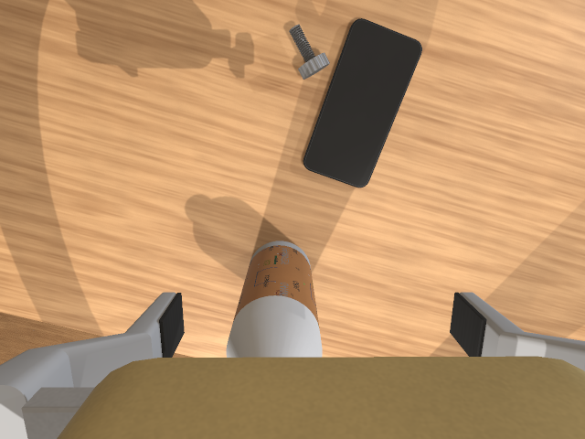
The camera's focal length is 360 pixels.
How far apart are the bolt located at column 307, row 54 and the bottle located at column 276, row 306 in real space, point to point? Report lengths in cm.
23.0cm

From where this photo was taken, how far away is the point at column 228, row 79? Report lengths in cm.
35.6cm

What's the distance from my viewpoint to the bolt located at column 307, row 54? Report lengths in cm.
33.4cm

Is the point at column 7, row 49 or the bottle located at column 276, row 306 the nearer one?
The bottle located at column 276, row 306

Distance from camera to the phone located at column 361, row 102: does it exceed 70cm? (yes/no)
No

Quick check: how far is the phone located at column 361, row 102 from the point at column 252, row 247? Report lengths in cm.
19.0cm

